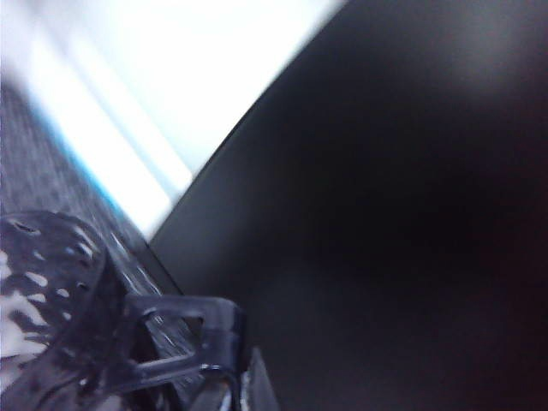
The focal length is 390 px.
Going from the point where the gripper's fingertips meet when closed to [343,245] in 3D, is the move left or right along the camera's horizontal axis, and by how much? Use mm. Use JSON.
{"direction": "right", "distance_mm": 49}

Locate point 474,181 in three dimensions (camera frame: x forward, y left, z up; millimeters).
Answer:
(205, -103, 12)

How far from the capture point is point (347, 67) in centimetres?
22.5

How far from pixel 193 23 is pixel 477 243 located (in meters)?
0.324

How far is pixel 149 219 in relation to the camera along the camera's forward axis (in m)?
0.449

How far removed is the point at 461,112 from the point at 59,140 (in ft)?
1.416

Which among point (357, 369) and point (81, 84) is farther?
point (81, 84)

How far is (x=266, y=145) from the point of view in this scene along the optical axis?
0.252 m

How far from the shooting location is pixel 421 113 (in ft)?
0.695

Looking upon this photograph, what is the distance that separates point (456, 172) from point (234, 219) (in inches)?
5.65

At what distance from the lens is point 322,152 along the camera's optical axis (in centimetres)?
23.7

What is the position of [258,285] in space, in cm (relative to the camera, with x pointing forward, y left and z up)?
(27.0, 1.4, -5.6)

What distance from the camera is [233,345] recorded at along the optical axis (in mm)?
92

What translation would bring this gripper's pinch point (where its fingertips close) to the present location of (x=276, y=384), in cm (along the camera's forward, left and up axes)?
(17.9, -0.8, -9.0)

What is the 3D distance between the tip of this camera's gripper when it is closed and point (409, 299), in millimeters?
156

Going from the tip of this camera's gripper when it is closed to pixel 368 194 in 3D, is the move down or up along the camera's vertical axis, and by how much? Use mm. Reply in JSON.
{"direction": "up", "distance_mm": 43}

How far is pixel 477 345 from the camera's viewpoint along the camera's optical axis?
0.213 meters

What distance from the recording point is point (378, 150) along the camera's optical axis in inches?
8.81

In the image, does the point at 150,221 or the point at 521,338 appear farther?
the point at 150,221

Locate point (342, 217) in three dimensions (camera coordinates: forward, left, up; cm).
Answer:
(23.7, -3.9, -0.8)

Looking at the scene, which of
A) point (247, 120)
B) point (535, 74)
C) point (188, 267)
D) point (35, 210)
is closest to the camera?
point (535, 74)

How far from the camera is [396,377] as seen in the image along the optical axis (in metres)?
0.235

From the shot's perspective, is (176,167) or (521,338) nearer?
(521,338)

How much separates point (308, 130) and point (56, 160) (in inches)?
12.62

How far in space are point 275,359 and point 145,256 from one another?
5.16 inches

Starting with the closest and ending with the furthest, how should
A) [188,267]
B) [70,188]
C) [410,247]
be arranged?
[410,247]
[188,267]
[70,188]

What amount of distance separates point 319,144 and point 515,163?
104 millimetres
